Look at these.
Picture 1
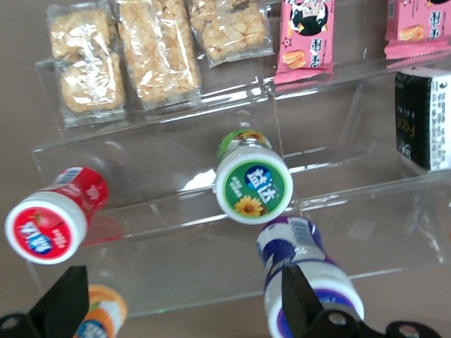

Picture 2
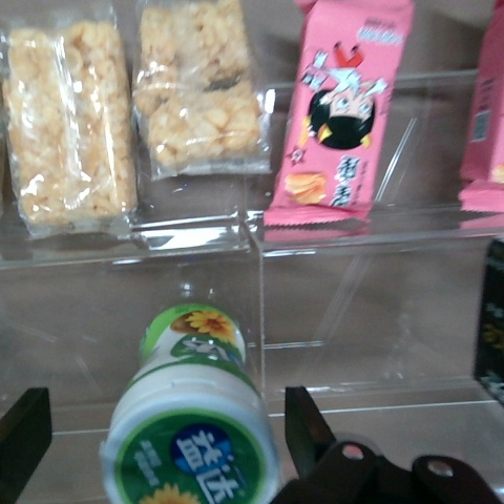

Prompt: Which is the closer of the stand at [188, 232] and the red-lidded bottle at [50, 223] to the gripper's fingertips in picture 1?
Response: the red-lidded bottle

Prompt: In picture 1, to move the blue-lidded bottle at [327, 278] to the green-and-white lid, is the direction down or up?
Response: up

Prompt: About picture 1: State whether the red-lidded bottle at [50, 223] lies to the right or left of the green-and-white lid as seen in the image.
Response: left

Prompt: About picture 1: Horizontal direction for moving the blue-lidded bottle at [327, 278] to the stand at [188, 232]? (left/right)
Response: left

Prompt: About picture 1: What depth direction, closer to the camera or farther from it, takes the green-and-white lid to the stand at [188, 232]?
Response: farther

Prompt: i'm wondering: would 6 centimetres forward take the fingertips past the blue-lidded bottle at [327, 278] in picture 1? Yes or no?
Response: yes

